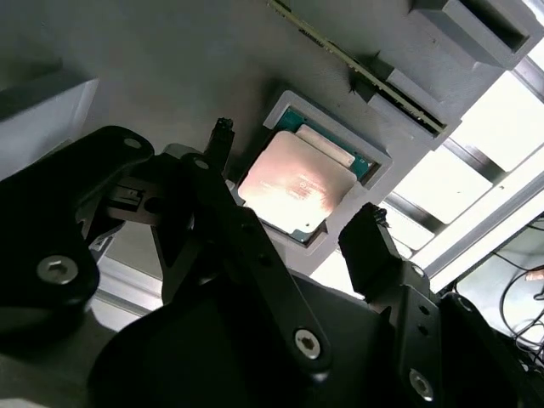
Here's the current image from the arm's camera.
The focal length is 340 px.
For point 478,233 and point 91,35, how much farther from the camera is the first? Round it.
roughly 6 cm

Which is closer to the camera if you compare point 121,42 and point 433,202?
point 121,42

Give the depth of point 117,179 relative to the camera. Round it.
roughly 9 cm

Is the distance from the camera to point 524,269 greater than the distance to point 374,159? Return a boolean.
true

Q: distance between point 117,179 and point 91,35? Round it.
roughly 8 cm

